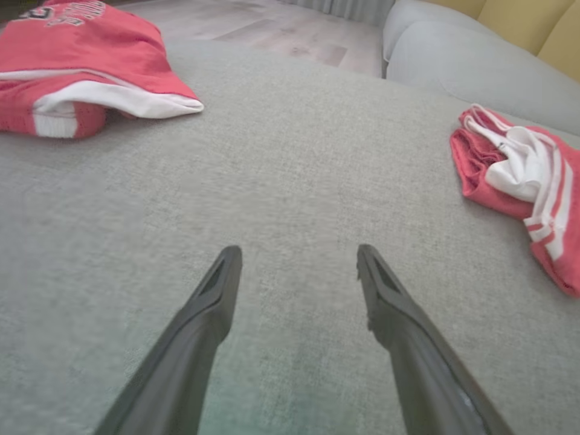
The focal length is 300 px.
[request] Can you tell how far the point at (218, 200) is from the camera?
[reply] From where the picture was taken, the point at (218, 200) is about 16.9 cm away.
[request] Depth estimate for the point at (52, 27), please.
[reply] Relative to the camera, the point at (52, 27) sits at a depth of 21.2 cm.
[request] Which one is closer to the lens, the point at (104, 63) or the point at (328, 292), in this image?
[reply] Between the point at (104, 63) and the point at (328, 292), the lens is nearest to the point at (328, 292).
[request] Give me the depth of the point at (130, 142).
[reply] Along the camera's viewing axis, the point at (130, 142) is 19.4 cm out.
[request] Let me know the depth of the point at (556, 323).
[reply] The point at (556, 323) is at a depth of 14.1 cm.
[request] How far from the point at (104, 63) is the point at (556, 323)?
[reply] Between the point at (556, 323) and the point at (104, 63), the distance is 31.7 cm.
